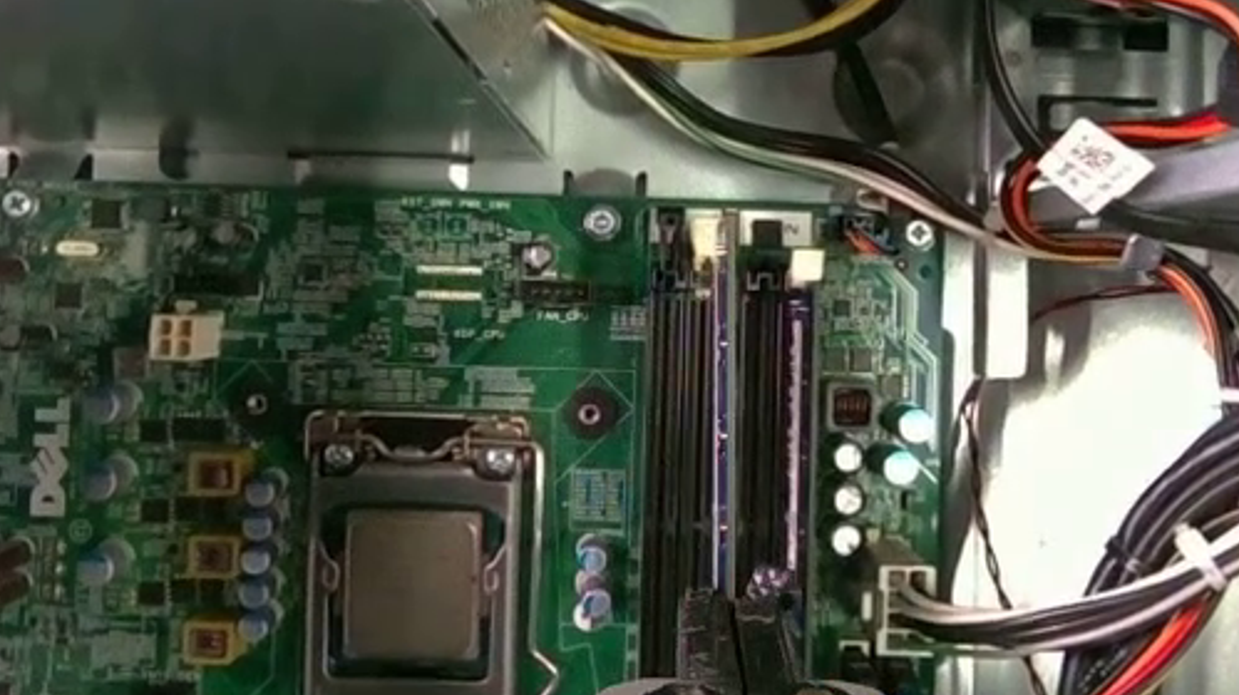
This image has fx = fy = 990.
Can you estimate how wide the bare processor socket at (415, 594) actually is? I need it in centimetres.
The span of the bare processor socket at (415, 594) from edge to edge is 3.0 cm.
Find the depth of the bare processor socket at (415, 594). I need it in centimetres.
Relative to the camera, the bare processor socket at (415, 594) sits at a depth of 21.5 cm.
